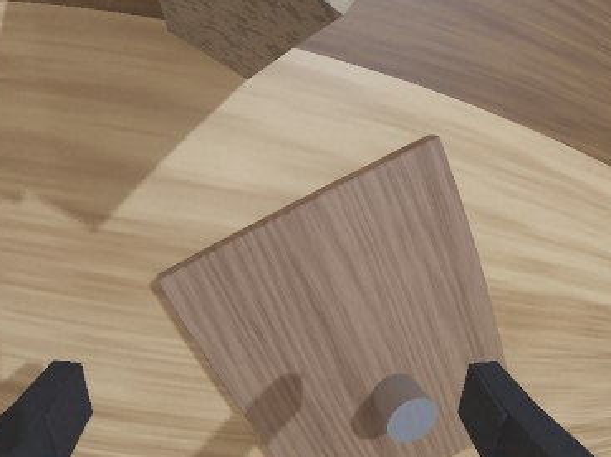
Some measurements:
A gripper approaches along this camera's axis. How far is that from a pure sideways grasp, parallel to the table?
About 71°
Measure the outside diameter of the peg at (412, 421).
About 0.024 metres
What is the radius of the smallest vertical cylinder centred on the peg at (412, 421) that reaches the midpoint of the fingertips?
About 0.087 metres
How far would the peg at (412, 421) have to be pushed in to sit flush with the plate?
About 0.021 metres
